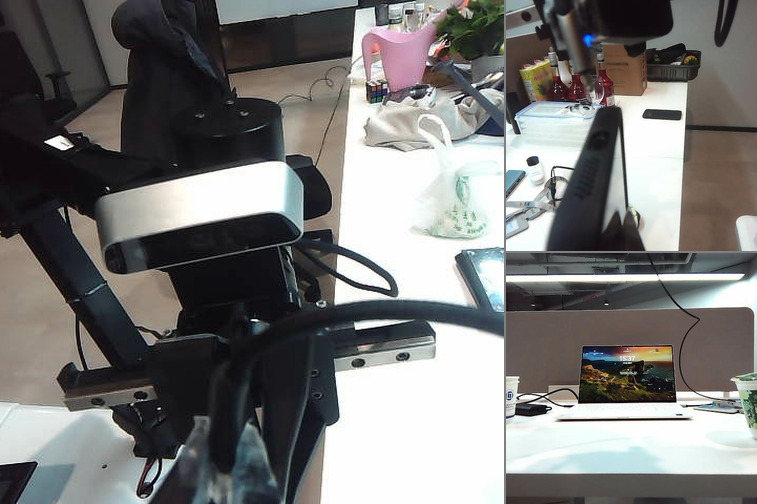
[request] Which is farther out, the lit handset seen at <502, 281> or the spot at <102, 185>?
(1) the lit handset seen at <502, 281>
(2) the spot at <102, 185>
[reply] (1)
[request] Please tell me the depth of the tied plastic bag seen at <456, 201> as seen from the camera.
(1) 53 centimetres
(2) 86 centimetres
[reply] (2)
[request] quick check: the spot at <489, 185> or the pink watering can seen at <403, 57> closer to cam?
(1) the spot at <489, 185>
(2) the pink watering can seen at <403, 57>
[reply] (1)
[request] Based on this photo, what's the distance between the lit handset seen at <502, 281> and the tied plastic bag seen at <456, 201>?
(1) 19 centimetres
(2) 5 centimetres
(3) 12 centimetres
(4) 8 centimetres
[reply] (1)
[request] Tell me the distance between the camera and the spot at <211, 234>.
(1) 6 centimetres
(2) 3 centimetres
(3) 18 centimetres
(4) 10 centimetres
[reply] (3)
[request] Which is nearer to us in this shot, the spot at <373, 284> or the spot at <142, 398>?
(1) the spot at <373, 284>
(2) the spot at <142, 398>
[reply] (2)
